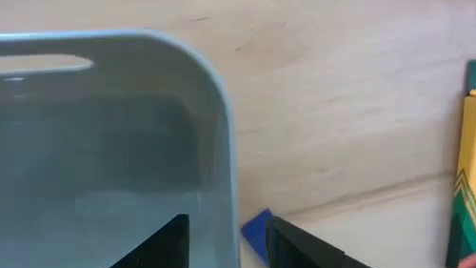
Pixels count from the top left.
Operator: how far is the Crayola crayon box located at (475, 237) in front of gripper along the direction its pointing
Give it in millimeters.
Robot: 48 mm
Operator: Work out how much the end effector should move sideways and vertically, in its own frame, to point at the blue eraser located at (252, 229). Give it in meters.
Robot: Right 0.019 m, down 0.031 m
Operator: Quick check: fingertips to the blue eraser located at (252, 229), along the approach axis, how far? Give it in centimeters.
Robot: 5.1 cm
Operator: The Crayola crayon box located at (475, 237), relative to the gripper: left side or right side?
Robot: Right
